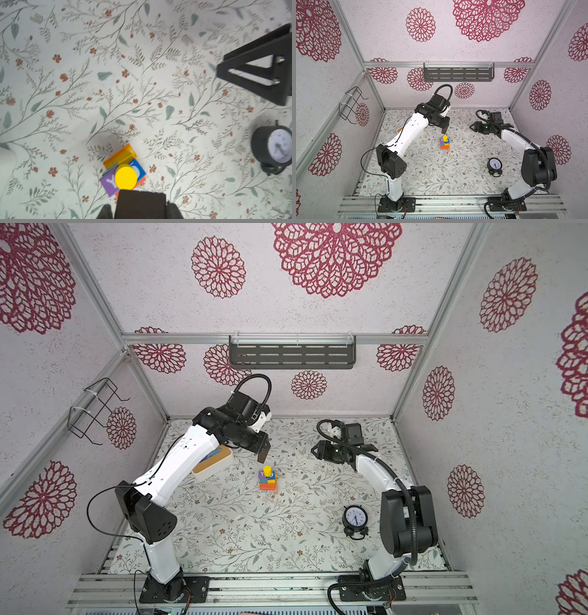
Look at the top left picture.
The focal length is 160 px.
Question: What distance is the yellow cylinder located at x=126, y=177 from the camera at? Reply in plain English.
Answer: The estimated depth of the yellow cylinder located at x=126, y=177 from the camera is 211 millimeters.

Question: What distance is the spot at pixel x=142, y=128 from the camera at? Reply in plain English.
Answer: The estimated depth of the spot at pixel x=142, y=128 from the camera is 347 millimeters.

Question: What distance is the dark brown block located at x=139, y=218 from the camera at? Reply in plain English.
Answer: The estimated depth of the dark brown block located at x=139, y=218 from the camera is 86 millimeters.

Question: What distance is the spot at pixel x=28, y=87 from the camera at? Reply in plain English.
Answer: The estimated depth of the spot at pixel x=28, y=87 from the camera is 314 millimeters.

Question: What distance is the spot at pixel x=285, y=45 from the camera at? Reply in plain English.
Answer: The estimated depth of the spot at pixel x=285, y=45 from the camera is 163 millimeters.

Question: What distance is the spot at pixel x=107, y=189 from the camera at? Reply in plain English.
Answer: The estimated depth of the spot at pixel x=107, y=189 from the camera is 233 millimeters.

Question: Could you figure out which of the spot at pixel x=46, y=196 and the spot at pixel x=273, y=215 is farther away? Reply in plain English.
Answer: When the spot at pixel x=46, y=196 and the spot at pixel x=273, y=215 are compared by camera distance, the farther is the spot at pixel x=273, y=215.

